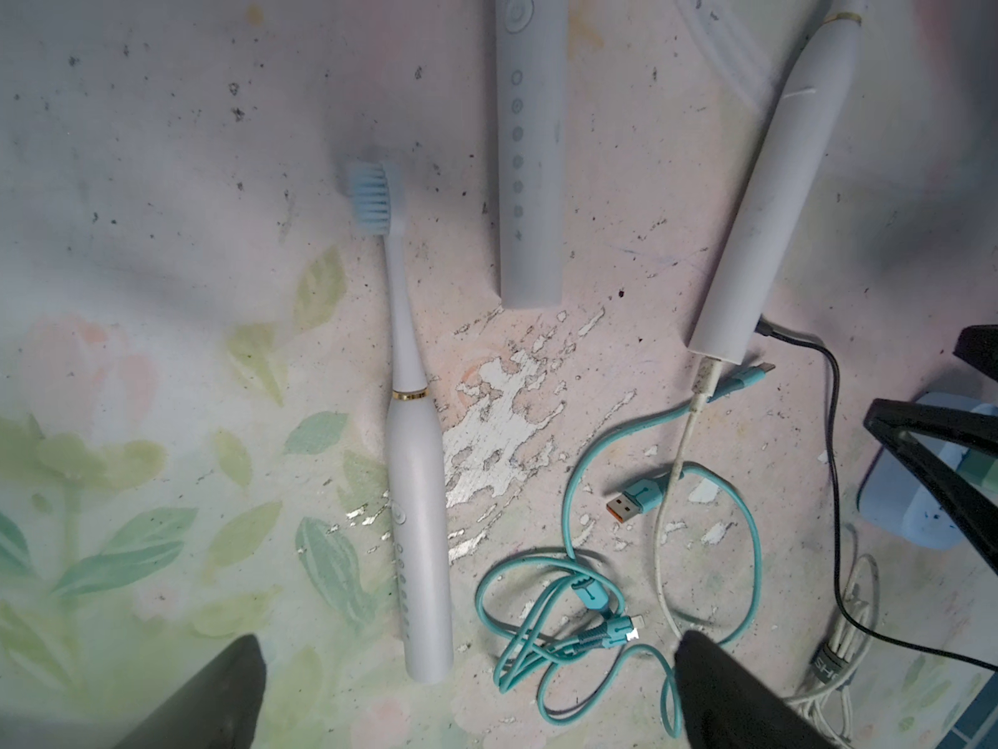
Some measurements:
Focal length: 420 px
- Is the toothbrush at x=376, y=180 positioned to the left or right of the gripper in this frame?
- Left.
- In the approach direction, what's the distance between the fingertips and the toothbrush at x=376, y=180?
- About 9.0 cm.
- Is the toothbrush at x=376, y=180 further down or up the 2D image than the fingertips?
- Up.
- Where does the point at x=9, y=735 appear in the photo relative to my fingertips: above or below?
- Below.
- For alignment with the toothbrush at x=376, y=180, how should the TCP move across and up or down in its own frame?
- Left 3.0 cm / up 8.6 cm.
